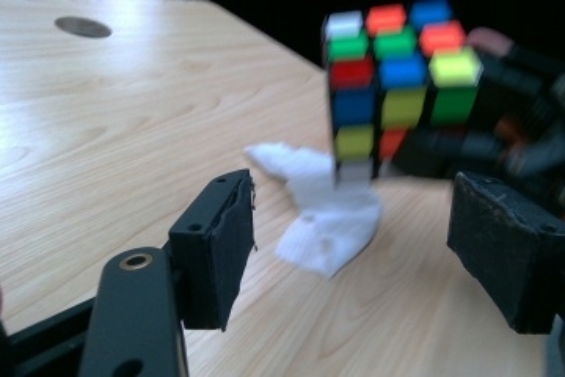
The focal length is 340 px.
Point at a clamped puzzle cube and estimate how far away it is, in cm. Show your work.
Location: (402, 66)
Endpoints: (330, 96), (477, 81)
Size in the image = sqrt((477 - 330)^2 + (96 - 81)^2) = 148 px
True size: about 5.9 cm
Depth = focal length * true size / size in the image = 340 * 5.9 / 148 = 13.6 cm
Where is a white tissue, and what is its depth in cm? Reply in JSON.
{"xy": [328, 234], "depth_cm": 25.6}
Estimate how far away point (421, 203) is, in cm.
33.6
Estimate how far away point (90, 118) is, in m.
0.258
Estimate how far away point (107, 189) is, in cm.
21.6
